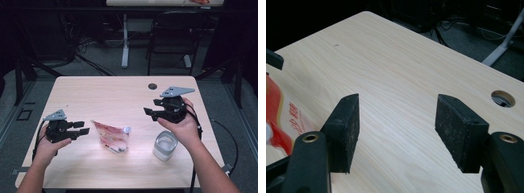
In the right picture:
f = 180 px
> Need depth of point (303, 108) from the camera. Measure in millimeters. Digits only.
365
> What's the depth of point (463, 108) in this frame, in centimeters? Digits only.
9
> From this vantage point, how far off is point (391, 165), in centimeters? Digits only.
30
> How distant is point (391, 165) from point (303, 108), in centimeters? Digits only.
22
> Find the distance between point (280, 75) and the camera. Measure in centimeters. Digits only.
42
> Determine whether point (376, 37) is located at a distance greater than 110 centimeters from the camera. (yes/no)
no
